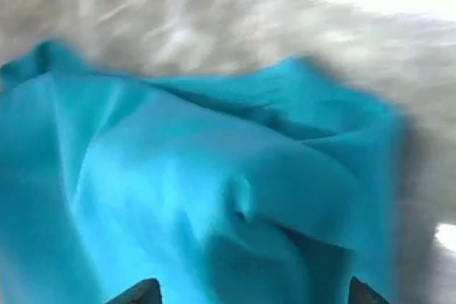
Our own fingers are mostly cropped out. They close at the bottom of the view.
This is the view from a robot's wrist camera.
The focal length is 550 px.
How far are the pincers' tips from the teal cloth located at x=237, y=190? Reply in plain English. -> My estimate: 28 millimeters.
